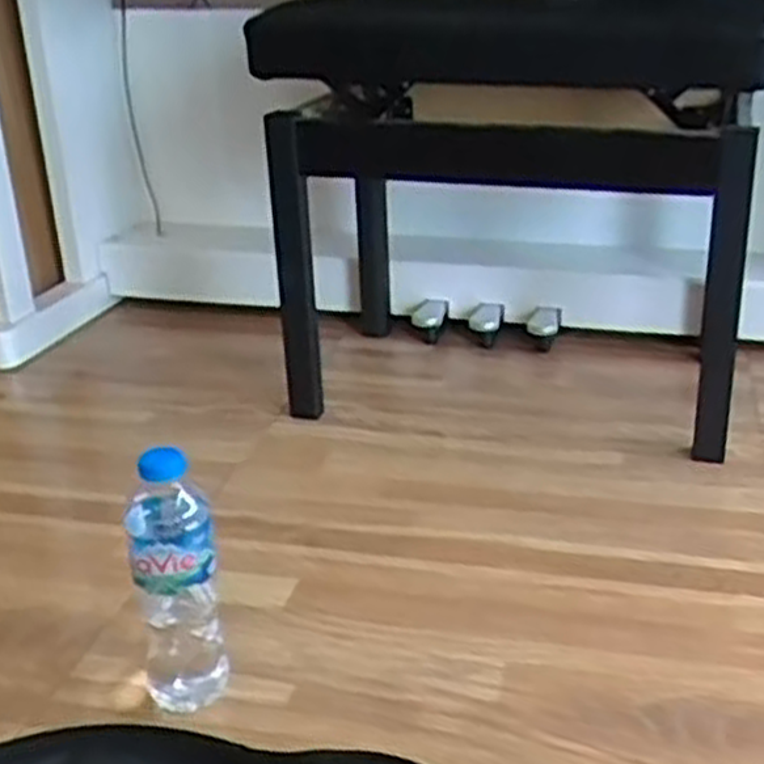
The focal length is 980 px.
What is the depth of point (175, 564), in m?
0.732
